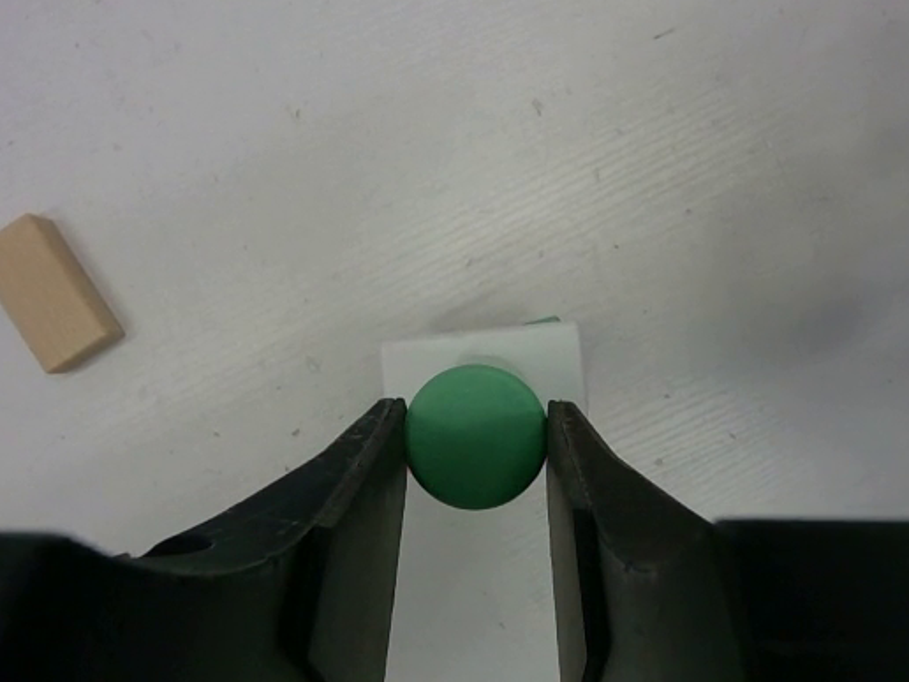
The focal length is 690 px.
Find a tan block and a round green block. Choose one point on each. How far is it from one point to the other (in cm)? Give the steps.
Tan block: at (44, 291), depth ≈ 27.2 cm
Round green block: at (476, 439), depth ≈ 13.1 cm
Difference across the image ≈ 18.3 cm
Depth difference = 27.2 - 13.1 = 14.1 cm
Distance = √(difference across the image² + depth difference²) = √(18.3² + 14.1²) = 23.1 cm
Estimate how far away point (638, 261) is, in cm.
29.3
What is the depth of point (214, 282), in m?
0.288
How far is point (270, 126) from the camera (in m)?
0.290
